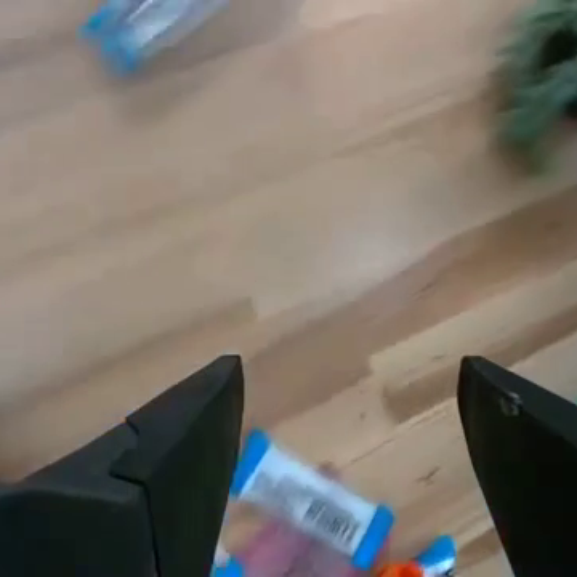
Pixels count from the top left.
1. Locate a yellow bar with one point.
Not found.
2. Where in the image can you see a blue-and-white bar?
<310, 504>
